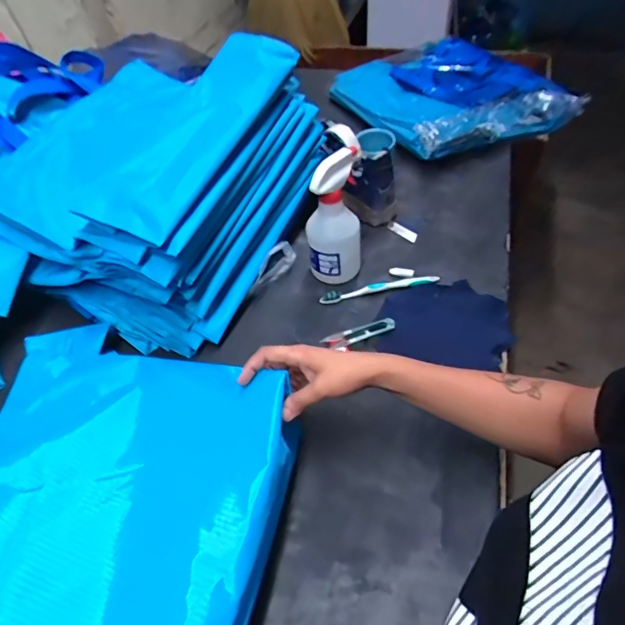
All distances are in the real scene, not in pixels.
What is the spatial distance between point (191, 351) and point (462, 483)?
1.245 feet

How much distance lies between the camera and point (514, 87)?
909 mm

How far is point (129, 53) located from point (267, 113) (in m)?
0.85

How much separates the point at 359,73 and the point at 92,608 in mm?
1096

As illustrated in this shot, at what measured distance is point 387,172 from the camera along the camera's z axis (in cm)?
70.7

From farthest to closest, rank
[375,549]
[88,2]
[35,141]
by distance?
[88,2], [35,141], [375,549]

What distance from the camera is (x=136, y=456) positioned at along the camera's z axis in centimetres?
45.5

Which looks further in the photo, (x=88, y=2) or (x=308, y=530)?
(x=88, y=2)

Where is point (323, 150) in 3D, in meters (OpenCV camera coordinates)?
(0.019, -0.275, 0.739)

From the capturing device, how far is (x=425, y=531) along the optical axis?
1.451ft

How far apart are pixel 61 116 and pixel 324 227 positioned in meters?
0.47

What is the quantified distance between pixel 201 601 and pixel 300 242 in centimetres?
54.0

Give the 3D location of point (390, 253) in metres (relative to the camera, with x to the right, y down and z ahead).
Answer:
(0.128, -0.097, 0.717)

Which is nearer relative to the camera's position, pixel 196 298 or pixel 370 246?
pixel 196 298

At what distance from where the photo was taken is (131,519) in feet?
1.36

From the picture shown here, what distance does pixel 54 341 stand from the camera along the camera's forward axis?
0.58m

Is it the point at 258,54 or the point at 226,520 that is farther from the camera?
the point at 258,54

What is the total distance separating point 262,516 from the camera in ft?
1.23

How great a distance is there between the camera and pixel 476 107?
863 mm

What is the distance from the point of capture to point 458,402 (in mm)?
434

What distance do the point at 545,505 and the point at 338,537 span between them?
25.0cm

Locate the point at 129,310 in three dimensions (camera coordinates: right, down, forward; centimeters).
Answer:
(-25.4, -0.3, 60.6)

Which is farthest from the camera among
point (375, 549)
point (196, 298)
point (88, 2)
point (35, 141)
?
point (88, 2)
